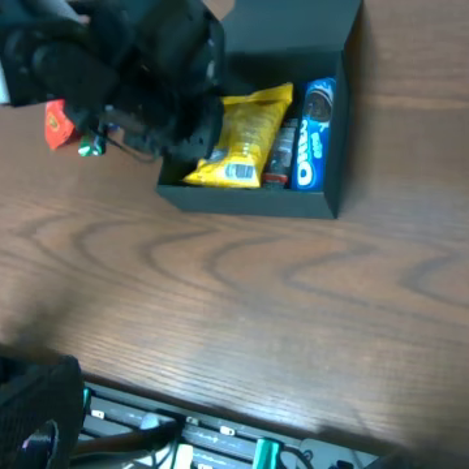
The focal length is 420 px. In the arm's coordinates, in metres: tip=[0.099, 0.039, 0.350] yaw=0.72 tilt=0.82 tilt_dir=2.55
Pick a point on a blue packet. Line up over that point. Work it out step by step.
Blue packet: pixel (317, 112)
Where the gripper would land: (381, 391)
Error right in the image ≈ -0.048 m
Error up in the image ≈ 0.304 m
Image right, in the arm's axes = (cos(yaw), sin(yaw)) = (cos(0.72), sin(0.72)) = (0.752, 0.659)
Image up, in the arm's axes = (-sin(yaw), cos(yaw)) = (-0.659, 0.752)
Move = error right × image right + error up × image up = -0.048 × (0.752, 0.659) + 0.304 × (-0.659, 0.752) = (-0.236, 0.197) m
Goal = tip + move = (0.099, 0.039) + (-0.236, 0.197) = (-0.137, 0.236) m
Distance to move = √((-0.236)² + 0.197²) = 0.307 m
Lined up before the move (within 0.02 m)? 0.307 ≥ 0.02, so no
